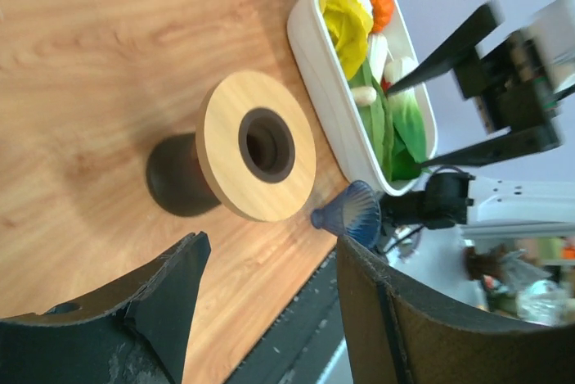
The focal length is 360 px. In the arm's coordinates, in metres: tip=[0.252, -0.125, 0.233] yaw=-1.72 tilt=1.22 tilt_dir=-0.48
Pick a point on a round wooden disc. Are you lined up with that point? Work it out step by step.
Round wooden disc: pixel (263, 201)
Where the gripper would land if it went straight down: (97, 256)
Error right in the picture ≈ 0.073 m
Error up in the picture ≈ 0.040 m
Picture right, in the arm's axes = (cos(yaw), sin(yaw)) = (cos(-1.72), sin(-1.72)) = (-0.149, -0.989)
Picture up, in the arm's axes = (-sin(yaw), cos(yaw)) = (0.989, -0.149)
Move = error right · picture right + error up · picture up = 0.073 · (-0.149, -0.989) + 0.040 · (0.989, -0.149) = (0.029, -0.078) m
New position = tip + move = (0.252, -0.125) + (0.029, -0.078) = (0.281, -0.203) m
Length of the move = √(0.029² + (-0.078)²) = 0.083 m
Lined up (within 0.02 m)? 0.083 ≥ 0.02, so no
